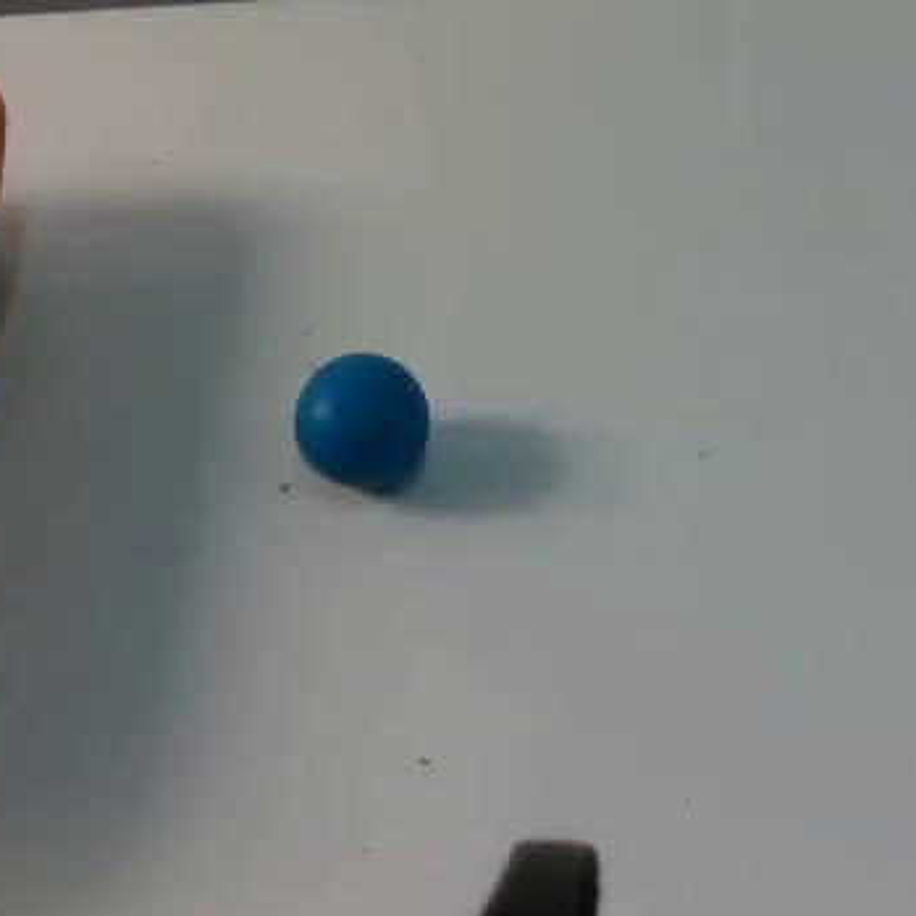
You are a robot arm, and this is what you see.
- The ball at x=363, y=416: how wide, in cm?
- 3.9 cm
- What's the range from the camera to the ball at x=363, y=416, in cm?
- 46.1 cm
